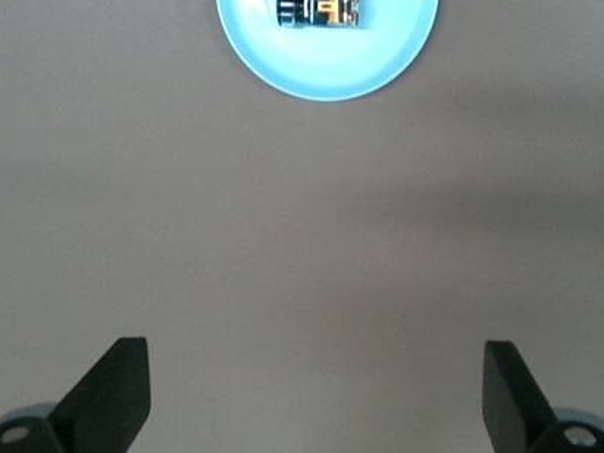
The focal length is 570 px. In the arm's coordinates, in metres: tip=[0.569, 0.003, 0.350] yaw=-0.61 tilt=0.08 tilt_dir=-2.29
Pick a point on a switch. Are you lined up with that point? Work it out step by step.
Switch: pixel (319, 5)
Where the gripper would land: (343, 159)
Gap right in the image ~ -0.014 m
Gap up in the image ~ 0.134 m
Image right, in the arm's axes = (cos(yaw), sin(yaw)) = (cos(-0.61), sin(-0.61)) = (0.820, -0.573)
Image up, in the arm's axes = (-sin(yaw), cos(yaw)) = (0.573, 0.820)
Move = gap right * image right + gap up * image up = -0.014 * (0.820, -0.573) + 0.134 * (0.573, 0.820) = (0.065, 0.118) m
Goal = tip + move = (0.569, 0.003) + (0.065, 0.118) = (0.634, 0.121) m
Length of the move = sqrt(0.065**2 + 0.118**2) = 0.135 m
Lined up (within 0.02 m)? 0.135 >= 0.02, so no
